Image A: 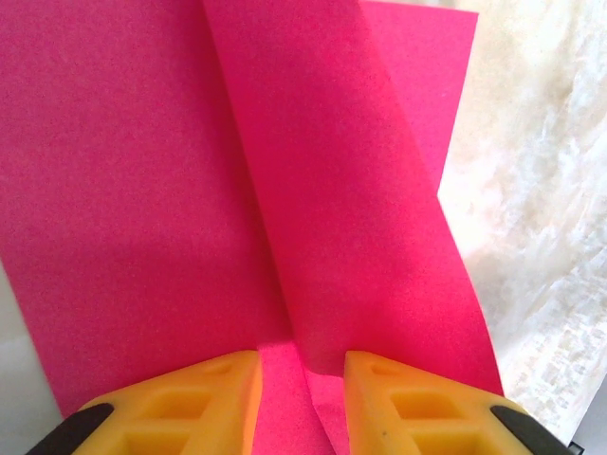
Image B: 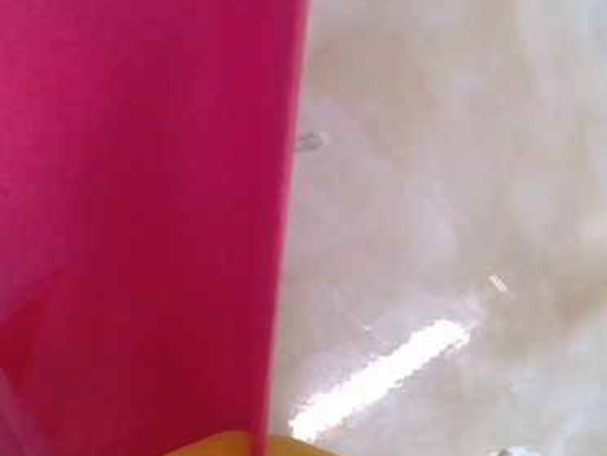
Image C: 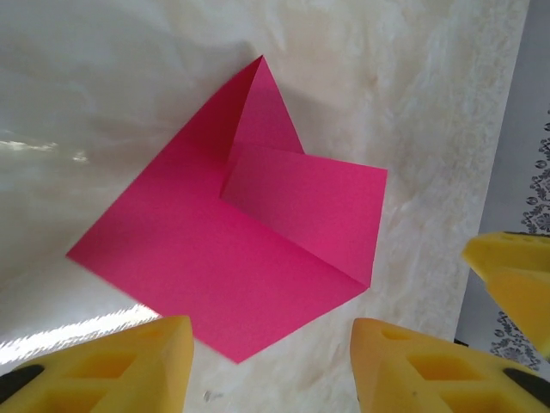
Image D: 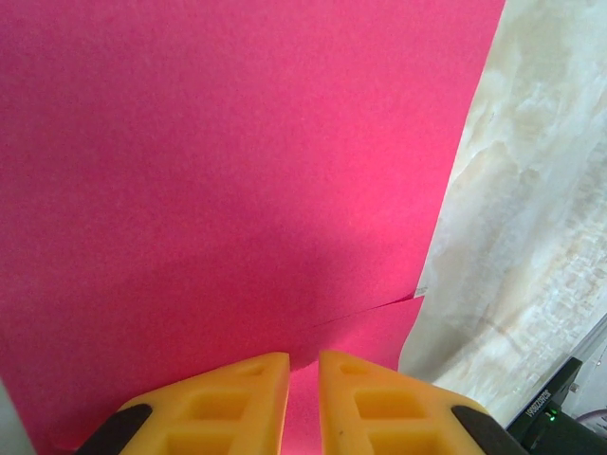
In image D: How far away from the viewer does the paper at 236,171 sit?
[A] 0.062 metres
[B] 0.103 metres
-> A
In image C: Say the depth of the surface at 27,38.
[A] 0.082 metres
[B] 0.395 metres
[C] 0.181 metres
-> A
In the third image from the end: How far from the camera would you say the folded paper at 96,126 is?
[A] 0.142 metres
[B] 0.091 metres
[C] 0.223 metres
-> B
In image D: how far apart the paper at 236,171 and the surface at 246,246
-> 0.015 metres
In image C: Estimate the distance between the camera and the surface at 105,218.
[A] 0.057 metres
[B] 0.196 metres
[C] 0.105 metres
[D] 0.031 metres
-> C
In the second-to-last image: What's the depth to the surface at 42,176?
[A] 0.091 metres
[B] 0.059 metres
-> A
